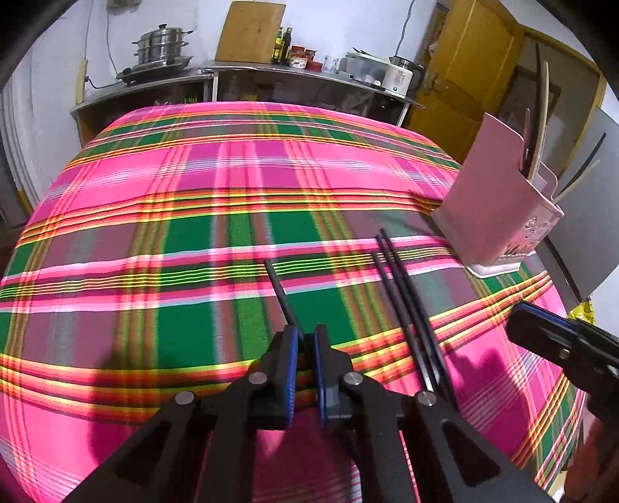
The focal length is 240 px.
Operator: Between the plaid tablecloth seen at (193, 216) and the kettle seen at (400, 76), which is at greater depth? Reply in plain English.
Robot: The kettle sits farther back.
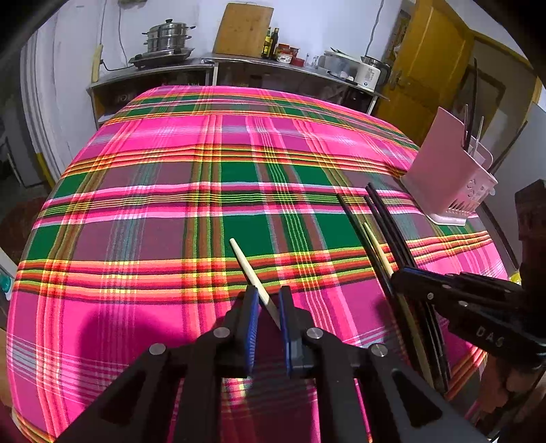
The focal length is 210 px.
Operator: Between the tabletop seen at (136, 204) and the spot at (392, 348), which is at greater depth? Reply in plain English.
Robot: The tabletop seen at (136, 204) sits farther back.
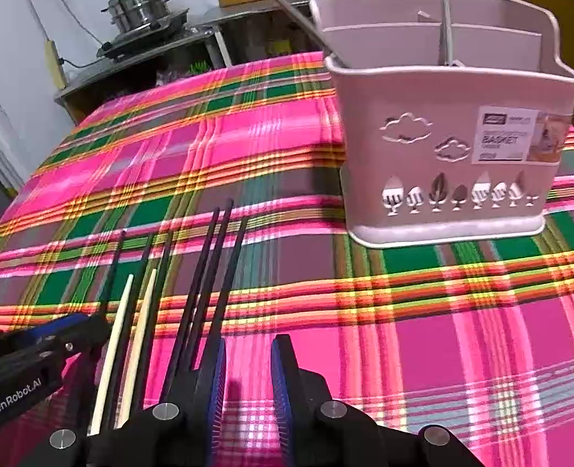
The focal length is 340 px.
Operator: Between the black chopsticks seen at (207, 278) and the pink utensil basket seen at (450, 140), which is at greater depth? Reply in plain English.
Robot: The black chopsticks sits farther back.
